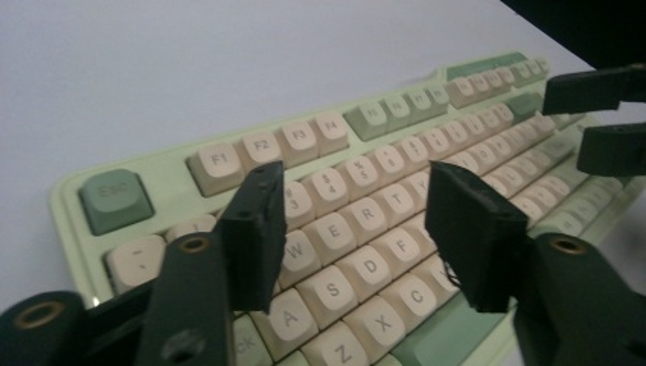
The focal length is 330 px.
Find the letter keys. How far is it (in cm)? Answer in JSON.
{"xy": [366, 218], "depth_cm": 14.1}
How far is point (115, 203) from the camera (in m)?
0.108
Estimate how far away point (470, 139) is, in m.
0.197
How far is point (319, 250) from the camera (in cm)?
12.8
